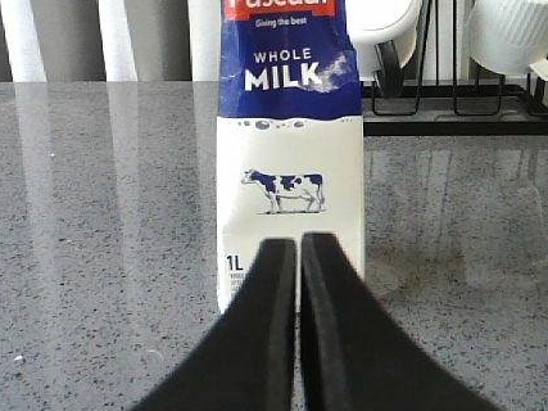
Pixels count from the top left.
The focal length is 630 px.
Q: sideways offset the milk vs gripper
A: left 7 millimetres
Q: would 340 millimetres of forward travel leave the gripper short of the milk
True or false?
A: false
